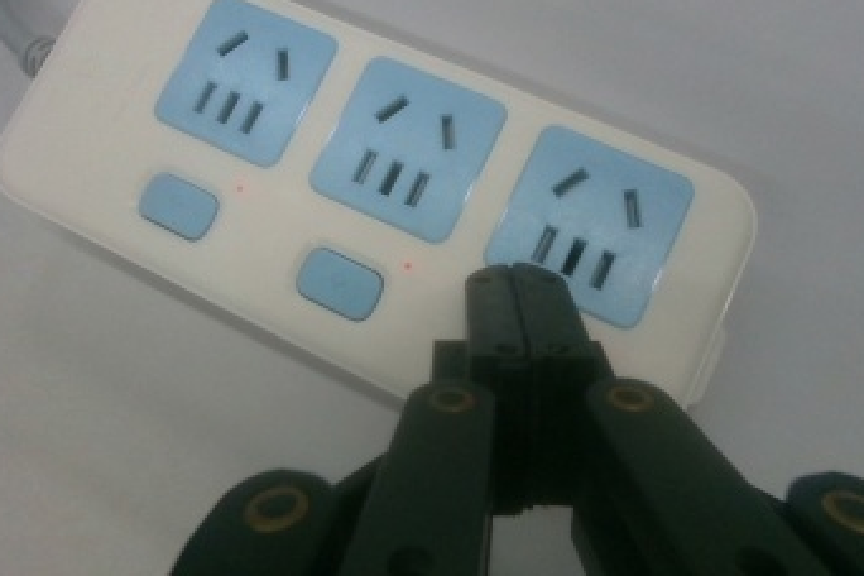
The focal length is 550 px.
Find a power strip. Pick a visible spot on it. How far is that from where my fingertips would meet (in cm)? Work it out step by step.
Where the fingertips would meet: pixel (504, 304), depth ≈ 11.2 cm
Power strip: pixel (360, 198), depth ≈ 11.7 cm
Forward = object depth - fingertip depth = 11.7 - 11.2 = 0.5 cm
Right of the fingertips ≈ -3.0 cm
Down from the fingertips ≈ -2.2 cm
Total distance = sqrt(forward^2 + right^2 + down^2) = sqrt(0.5^2 + (-3.0)^2 + (-2.2)^2) = 3.8 cm
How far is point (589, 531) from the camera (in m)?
0.072
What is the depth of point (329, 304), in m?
0.114
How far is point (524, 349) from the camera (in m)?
0.076
